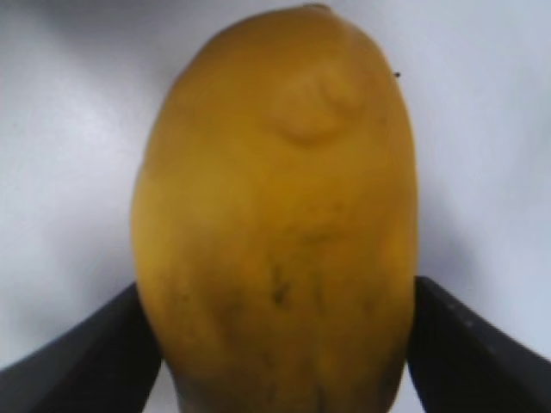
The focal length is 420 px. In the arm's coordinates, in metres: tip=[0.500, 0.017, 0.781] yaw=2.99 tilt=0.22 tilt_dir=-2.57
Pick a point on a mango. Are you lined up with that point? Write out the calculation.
Mango: pixel (276, 215)
Spot straight below the gripper: (285, 308)
Offset right in the picture ~ -0.009 m
Offset up in the picture ~ 0.038 m
Picture right, in the arm's axes = (cos(yaw), sin(yaw)) = (cos(2.99), sin(2.99)) = (-0.989, 0.151)
Picture up, in the arm's axes = (-sin(yaw), cos(yaw)) = (-0.151, -0.989)
Move = offset right * picture right + offset up * picture up = -0.009 * (-0.989, 0.151) + 0.038 * (-0.151, -0.989) = (0.003, -0.039) m
Goal = tip + move = (0.500, 0.017) + (0.003, -0.039) = (0.503, -0.022) m
Distance to move = sqrt(0.003**2 + (-0.039)**2) = 0.039 m
Lined up (within 0.02 m)? 0.039 >= 0.02, so no
